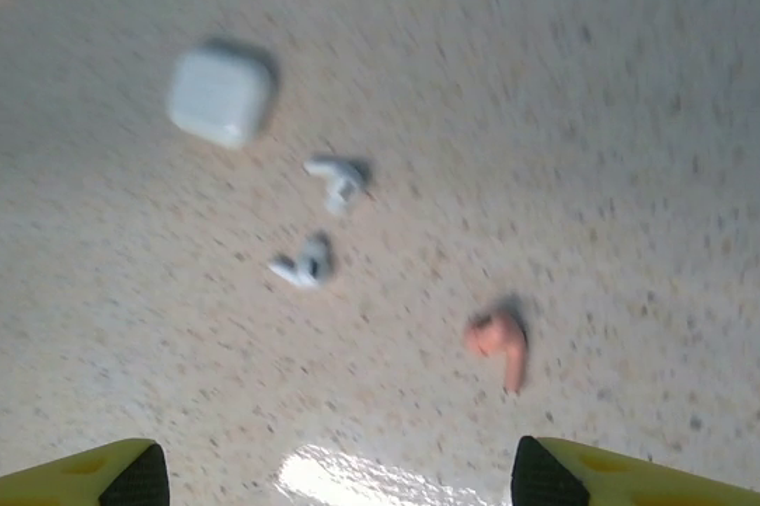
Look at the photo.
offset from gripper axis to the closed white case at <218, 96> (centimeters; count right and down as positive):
-5.7, -2.7
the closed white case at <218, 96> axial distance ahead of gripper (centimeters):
20.3
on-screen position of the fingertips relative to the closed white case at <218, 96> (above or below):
below
